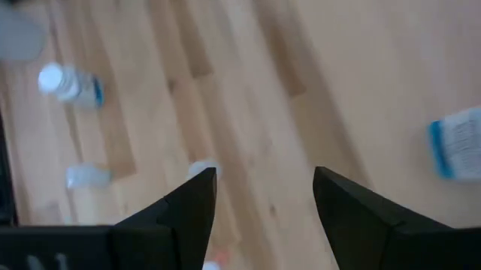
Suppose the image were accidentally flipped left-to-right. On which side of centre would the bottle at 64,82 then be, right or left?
right
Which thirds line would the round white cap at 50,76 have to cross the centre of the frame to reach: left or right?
right
